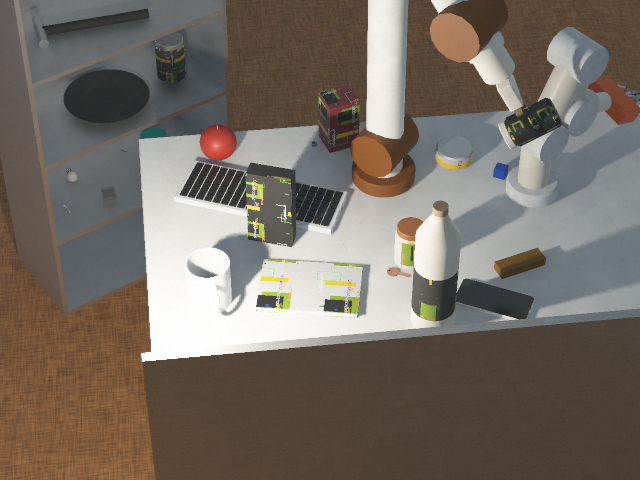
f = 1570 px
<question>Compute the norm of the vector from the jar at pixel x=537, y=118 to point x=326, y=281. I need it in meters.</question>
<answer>0.54</answer>
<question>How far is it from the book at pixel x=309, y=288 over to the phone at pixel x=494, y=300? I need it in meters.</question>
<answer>0.38</answer>
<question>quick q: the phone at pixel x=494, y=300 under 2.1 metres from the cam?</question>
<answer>no</answer>
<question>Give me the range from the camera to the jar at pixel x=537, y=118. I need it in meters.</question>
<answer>3.12</answer>
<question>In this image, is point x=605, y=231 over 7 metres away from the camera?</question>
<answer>no</answer>
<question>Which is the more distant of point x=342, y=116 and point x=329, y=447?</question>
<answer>point x=342, y=116</answer>
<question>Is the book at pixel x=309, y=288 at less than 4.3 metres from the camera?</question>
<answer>yes</answer>
